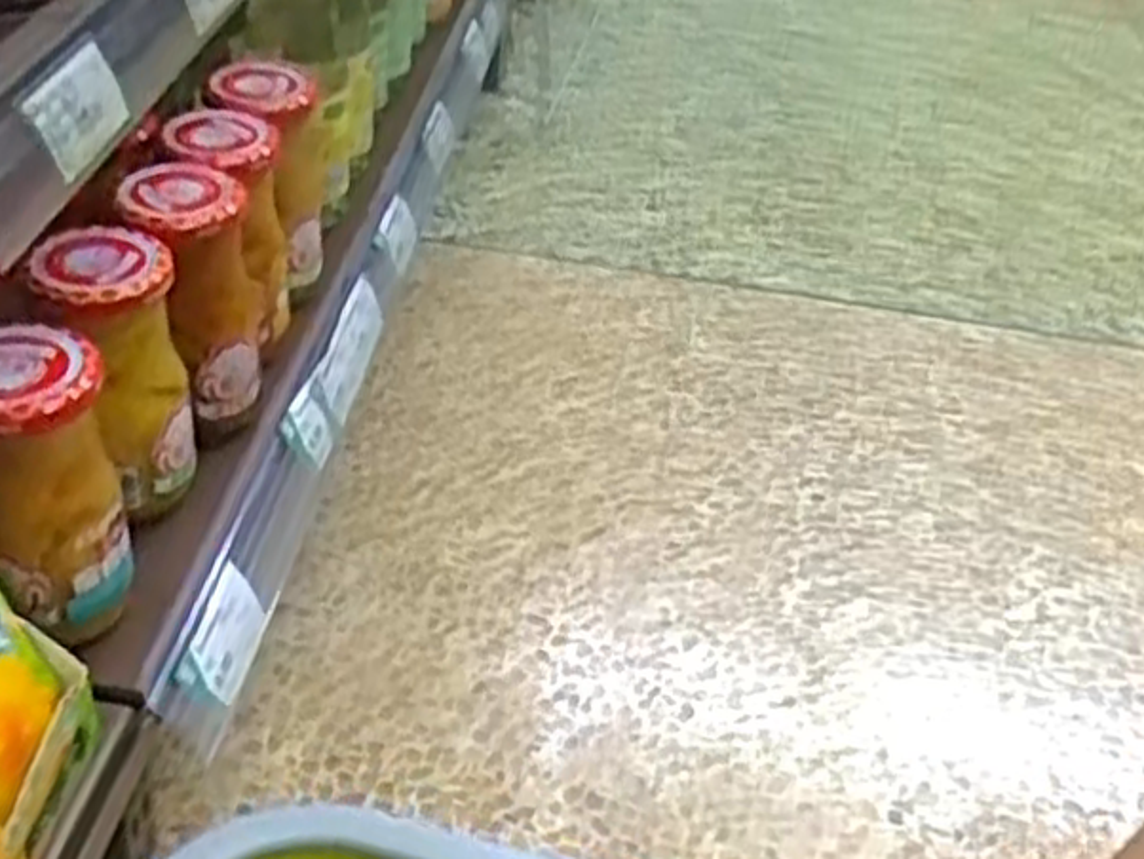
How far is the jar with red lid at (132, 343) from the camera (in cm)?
55.6
